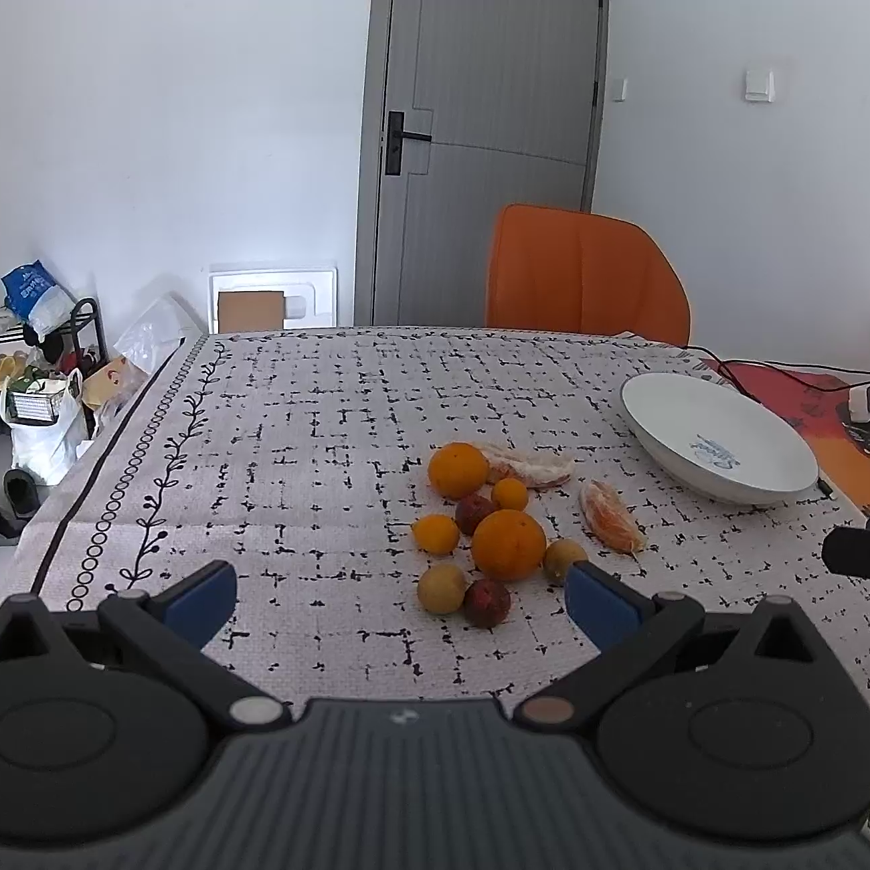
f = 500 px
Q1. Width of the small round brownish-yellow fruit seen at x=440, y=590 please.
A1. Somewhere near 2.5 cm.

Q2. Which lies at the greater depth: the round white ceramic plate seen at x=711, y=436 or the small round brownish-yellow fruit seen at x=440, y=590?
A2. The farther one is the round white ceramic plate.

Q3. I need the actual distance from the small round brownish-yellow fruit seen at x=440, y=590 to the round white ceramic plate seen at x=711, y=436, not the on-screen one.
A3. Straight line: 34.8 cm.

